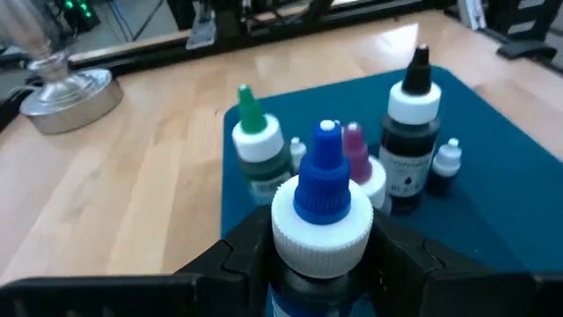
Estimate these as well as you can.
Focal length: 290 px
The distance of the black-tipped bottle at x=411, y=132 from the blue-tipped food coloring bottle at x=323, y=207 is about four inches.
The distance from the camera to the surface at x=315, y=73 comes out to fifteen inches.
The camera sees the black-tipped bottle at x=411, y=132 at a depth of six inches.
